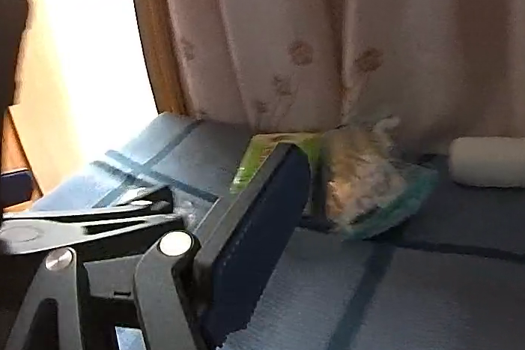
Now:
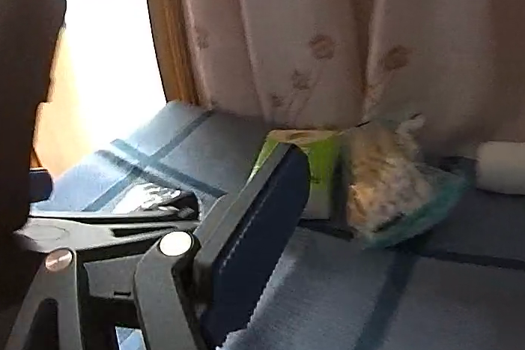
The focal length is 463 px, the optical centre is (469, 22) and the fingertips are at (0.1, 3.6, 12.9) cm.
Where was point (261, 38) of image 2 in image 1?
[244, 48]
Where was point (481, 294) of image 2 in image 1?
[457, 283]
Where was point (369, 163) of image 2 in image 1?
[346, 161]
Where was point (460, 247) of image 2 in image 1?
[435, 238]
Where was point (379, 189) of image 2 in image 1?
[354, 184]
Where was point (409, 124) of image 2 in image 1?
[384, 124]
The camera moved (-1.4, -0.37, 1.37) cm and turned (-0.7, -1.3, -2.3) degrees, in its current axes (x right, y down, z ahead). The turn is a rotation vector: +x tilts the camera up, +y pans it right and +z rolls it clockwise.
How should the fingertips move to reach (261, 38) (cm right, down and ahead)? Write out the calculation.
Match in image 1: (244, 48)
Lens distortion: too large to triangulate
Estimated depth ≈ 31.2 cm
Right of the camera ≈ -15.1 cm
Down from the camera ≈ 1.2 cm
Offset = (right, down, depth) − fingertips = (-15.1, 1.2, 31.2) − (0.1, 3.6, 12.9) = (-15.2, -2.4, 18.3) cm
If I closed now, would that point be between the fingertips? no
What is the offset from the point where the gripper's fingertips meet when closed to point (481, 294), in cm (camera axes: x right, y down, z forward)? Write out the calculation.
Match in image 1: (457, 283)
Lens distortion: too large to triangulate
Estimated depth ≈ 19.6 cm
Right of the camera ≈ 0.6 cm
Down from the camera ≈ 13.2 cm
Offset = (right, down, depth) − fingertips = (0.6, 13.2, 19.6) − (0.1, 3.6, 12.9) = (0.5, 9.6, 6.7) cm
If I closed now, would that point be between the fingertips? no
